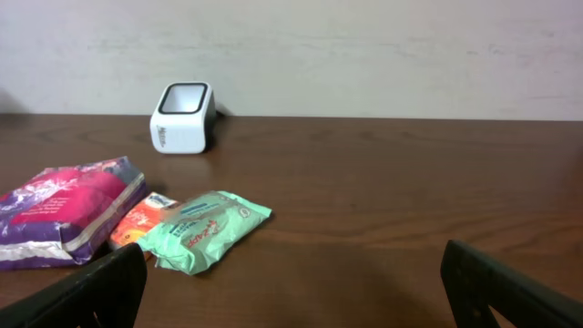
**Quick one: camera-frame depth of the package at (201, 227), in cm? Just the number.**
29.6

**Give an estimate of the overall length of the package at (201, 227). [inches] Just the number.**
4.4

